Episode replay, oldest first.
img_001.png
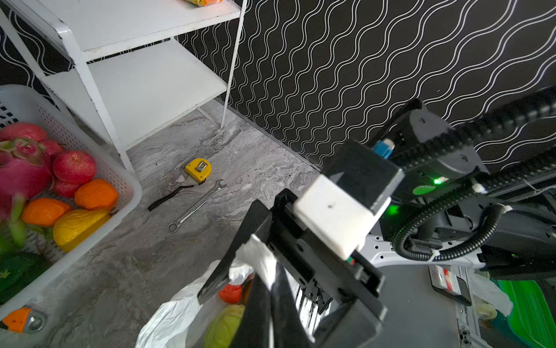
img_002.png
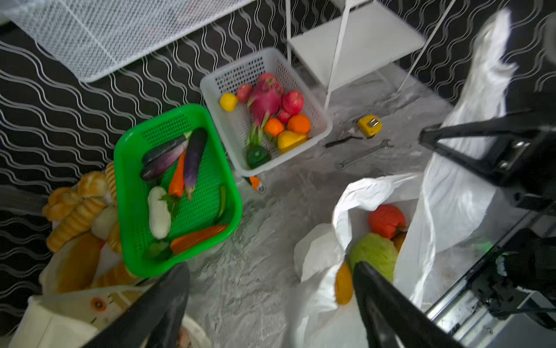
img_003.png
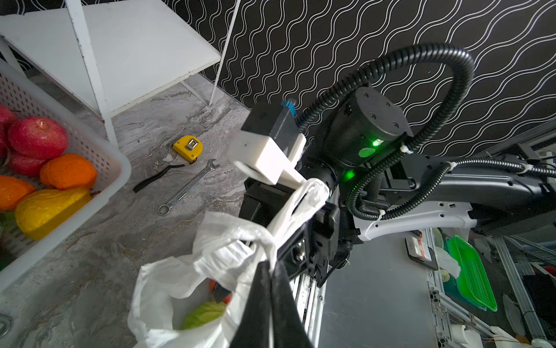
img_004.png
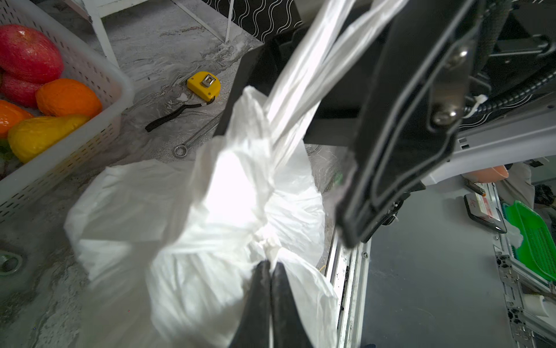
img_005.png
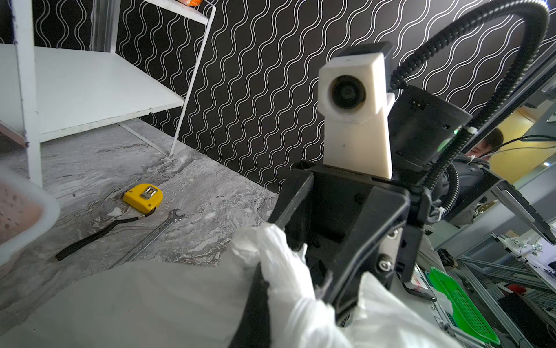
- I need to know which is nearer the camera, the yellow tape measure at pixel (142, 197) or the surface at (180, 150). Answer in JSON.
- {"result": "yellow tape measure at pixel (142, 197)"}
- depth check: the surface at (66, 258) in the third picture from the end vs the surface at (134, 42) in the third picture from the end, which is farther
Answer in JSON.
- {"result": "surface at (134, 42) in the third picture from the end"}
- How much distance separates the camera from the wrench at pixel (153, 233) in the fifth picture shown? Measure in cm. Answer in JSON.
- {"result_cm": 36.7}
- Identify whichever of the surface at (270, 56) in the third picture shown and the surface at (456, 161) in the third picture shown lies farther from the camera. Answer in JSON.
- {"result": "surface at (270, 56) in the third picture shown"}
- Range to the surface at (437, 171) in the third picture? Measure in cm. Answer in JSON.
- {"result_cm": 25.1}
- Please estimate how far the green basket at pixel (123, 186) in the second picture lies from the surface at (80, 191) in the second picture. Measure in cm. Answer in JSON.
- {"result_cm": 18.2}
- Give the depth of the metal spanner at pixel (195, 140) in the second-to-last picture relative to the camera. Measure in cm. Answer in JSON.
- {"result_cm": 37.2}
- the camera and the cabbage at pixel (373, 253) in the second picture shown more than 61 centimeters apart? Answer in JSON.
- {"result": false}
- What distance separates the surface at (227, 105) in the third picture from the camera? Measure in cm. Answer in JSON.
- {"result_cm": 62.7}
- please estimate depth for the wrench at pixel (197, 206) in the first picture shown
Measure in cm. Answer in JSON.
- {"result_cm": 49.3}
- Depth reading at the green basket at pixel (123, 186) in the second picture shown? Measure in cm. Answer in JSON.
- {"result_cm": 47.2}
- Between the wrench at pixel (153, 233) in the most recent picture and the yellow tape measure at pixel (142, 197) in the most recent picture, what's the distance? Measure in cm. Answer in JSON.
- {"result_cm": 7.2}
